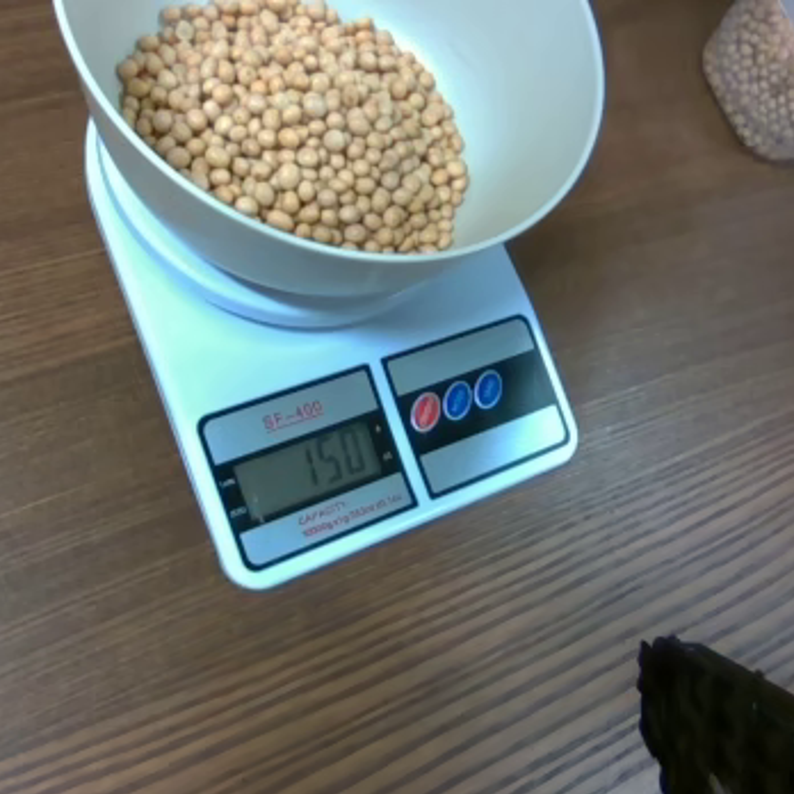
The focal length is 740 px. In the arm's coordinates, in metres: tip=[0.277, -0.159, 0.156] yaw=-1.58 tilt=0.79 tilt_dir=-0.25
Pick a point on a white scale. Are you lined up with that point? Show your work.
White scale: pixel (368, 409)
Going straight down, the gripper lands at: (196, 657)
Gap right in the picture ~ 0.055 m
Gap up in the picture ~ 0.087 m
Picture right, in the arm's axes = (cos(yaw), sin(yaw)) = (cos(-1.58), sin(-1.58)) = (-0.009, -1.000)
Picture up, in the arm's axes = (-sin(yaw), cos(yaw)) = (1.000, -0.009)
Move = gap right * picture right + gap up * picture up = 0.055 * (-0.009, -1.000) + 0.087 * (1.000, -0.009) = (0.087, -0.056) m
Goal = tip + move = (0.277, -0.159) + (0.087, -0.056) = (0.364, -0.215) m
Distance to move = sqrt(0.087**2 + (-0.056)**2) = 0.103 m
Lined up (within 0.02 m)? 0.103 >= 0.02, so no
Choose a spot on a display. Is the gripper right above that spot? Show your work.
Display: pixel (327, 464)
Going straight down, the gripper lands at: (196, 657)
Gap right in the picture ~ 0.040 m
Gap up in the picture ~ 0.065 m
Picture right, in the arm's axes = (cos(yaw), sin(yaw)) = (cos(-1.58), sin(-1.58)) = (-0.009, -1.000)
Picture up, in the arm's axes = (-sin(yaw), cos(yaw)) = (1.000, -0.009)
Move = gap right * picture right + gap up * picture up = 0.040 * (-0.009, -1.000) + 0.065 * (1.000, -0.009) = (0.065, -0.041) m
Goal = tip + move = (0.277, -0.159) + (0.065, -0.041) = (0.342, -0.200) m
Distance to move = sqrt(0.065**2 + (-0.041)**2) = 0.077 m
Lined up (within 0.02 m)? 0.077 >= 0.02, so no
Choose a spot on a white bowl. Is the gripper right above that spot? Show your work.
White bowl: pixel (509, 55)
Going straight down, the gripper lands at: (196, 657)
Gap right in the picture ~ 0.093 m
Gap up in the picture ~ 0.205 m
Picture right, in the arm's axes = (cos(yaw), sin(yaw)) = (cos(-1.58), sin(-1.58)) = (-0.009, -1.000)
Picture up, in the arm's axes = (-sin(yaw), cos(yaw)) = (1.000, -0.009)
Move = gap right * picture right + gap up * picture up = 0.093 * (-0.009, -1.000) + 0.205 * (1.000, -0.009) = (0.204, -0.095) m
Goal = tip + move = (0.277, -0.159) + (0.204, -0.095) = (0.481, -0.254) m
Distance to move = sqrt(0.204**2 + (-0.095)**2) = 0.225 m
Lined up (within 0.02 m)? 0.225 >= 0.02, so no
